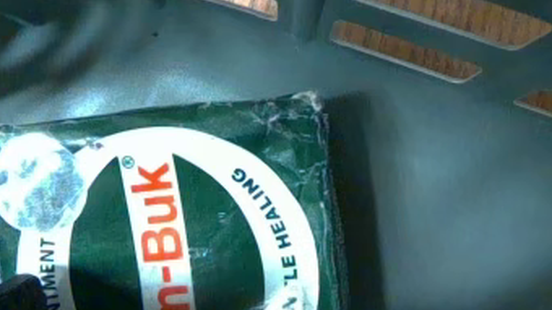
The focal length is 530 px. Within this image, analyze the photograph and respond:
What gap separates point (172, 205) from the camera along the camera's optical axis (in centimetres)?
9.8

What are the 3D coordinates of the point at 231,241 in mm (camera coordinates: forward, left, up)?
(97, 8, -15)

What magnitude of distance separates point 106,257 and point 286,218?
0.034 metres

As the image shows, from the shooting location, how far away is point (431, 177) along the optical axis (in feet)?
0.364

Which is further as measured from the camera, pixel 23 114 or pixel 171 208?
pixel 23 114

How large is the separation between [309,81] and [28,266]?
0.066 m

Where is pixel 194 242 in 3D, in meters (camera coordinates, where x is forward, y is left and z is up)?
(0.098, 0.015, -0.016)

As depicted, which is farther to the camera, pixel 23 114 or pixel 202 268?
pixel 23 114

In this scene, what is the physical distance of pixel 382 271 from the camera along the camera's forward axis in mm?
112

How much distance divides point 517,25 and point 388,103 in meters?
0.034

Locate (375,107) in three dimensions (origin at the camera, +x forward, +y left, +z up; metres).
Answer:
(0.112, -0.021, 0.010)

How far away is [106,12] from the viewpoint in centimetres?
11.5

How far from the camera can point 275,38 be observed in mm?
113

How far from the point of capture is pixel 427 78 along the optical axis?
0.109 m

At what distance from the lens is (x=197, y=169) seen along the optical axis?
9.7 cm

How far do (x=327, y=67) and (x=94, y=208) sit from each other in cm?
5.5

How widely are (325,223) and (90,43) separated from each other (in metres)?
0.065

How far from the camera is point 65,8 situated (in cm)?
11.4

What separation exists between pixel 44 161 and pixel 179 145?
0.025 metres

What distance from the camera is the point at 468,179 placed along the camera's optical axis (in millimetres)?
110
